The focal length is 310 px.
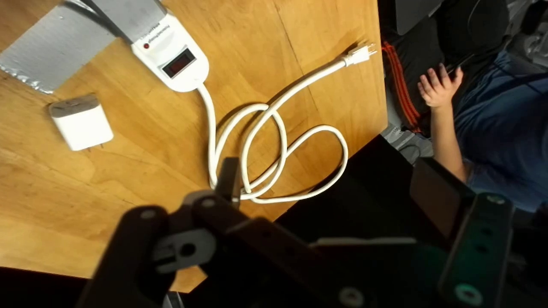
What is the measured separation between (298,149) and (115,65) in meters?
0.35

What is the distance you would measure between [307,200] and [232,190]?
2.074 ft

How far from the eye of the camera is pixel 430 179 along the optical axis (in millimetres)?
144

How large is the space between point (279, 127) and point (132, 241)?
417 mm

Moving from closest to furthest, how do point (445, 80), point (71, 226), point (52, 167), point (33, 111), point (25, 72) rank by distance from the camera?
point (25, 72) < point (33, 111) < point (52, 167) < point (71, 226) < point (445, 80)

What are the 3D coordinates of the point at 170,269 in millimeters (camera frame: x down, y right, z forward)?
(39, -36, 108)

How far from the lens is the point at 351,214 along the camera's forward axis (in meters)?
0.71

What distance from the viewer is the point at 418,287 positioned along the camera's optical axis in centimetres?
7.9

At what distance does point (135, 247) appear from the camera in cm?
8.8

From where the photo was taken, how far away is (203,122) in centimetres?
41.5

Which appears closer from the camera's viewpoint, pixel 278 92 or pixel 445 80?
pixel 278 92

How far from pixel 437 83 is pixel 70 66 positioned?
104.1cm

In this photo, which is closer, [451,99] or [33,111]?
[33,111]

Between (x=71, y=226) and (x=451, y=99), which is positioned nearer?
(x=71, y=226)

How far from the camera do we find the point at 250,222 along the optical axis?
0.09m

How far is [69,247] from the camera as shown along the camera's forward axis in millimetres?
425

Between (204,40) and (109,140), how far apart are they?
14.5 centimetres

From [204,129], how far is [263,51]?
128mm

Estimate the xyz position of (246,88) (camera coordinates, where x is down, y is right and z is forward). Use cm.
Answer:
(-9.1, -3.8, 42.0)

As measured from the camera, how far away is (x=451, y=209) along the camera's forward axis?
0.13 m

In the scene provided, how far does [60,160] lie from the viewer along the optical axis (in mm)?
339

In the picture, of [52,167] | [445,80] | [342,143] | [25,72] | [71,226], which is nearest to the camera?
[25,72]

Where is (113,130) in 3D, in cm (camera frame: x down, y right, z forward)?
(-2.8, -18.1, 35.1)
